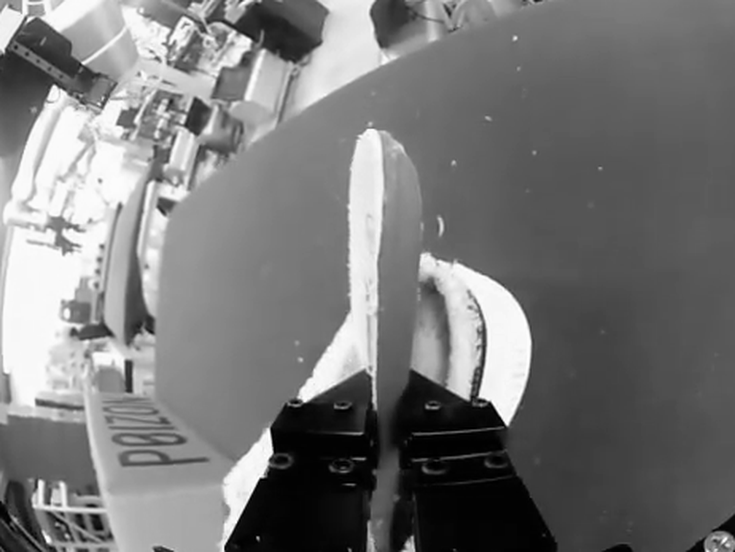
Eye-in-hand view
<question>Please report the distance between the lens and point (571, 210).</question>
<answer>138 mm from the camera.</answer>
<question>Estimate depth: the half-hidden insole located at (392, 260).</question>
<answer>Roughly 88 mm.</answer>
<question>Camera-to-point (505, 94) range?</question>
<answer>Around 167 mm.</answer>
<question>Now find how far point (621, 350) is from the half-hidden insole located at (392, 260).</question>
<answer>I get 114 mm.</answer>
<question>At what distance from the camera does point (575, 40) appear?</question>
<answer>Somewhere near 136 mm.</answer>
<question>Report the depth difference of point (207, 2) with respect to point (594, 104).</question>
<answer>1294 mm behind.</answer>
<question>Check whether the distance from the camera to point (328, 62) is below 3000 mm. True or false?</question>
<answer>true</answer>
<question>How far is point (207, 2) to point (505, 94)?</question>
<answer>Best guess: 2334 mm.</answer>
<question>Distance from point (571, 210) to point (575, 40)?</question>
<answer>approx 113 mm</answer>
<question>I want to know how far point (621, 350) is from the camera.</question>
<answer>115 mm or so.</answer>
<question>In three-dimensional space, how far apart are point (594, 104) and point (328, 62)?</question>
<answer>Roughly 1890 mm in a straight line.</answer>
